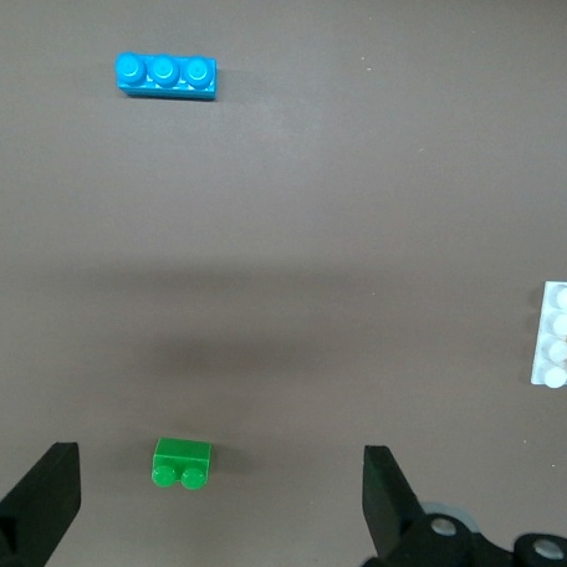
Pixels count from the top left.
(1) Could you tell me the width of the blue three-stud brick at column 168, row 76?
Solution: 40mm
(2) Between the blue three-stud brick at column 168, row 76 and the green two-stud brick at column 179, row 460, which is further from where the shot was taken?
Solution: the green two-stud brick
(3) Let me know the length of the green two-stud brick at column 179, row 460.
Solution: 64mm
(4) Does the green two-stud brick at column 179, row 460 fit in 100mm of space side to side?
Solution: yes
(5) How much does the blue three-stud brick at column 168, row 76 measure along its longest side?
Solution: 93mm
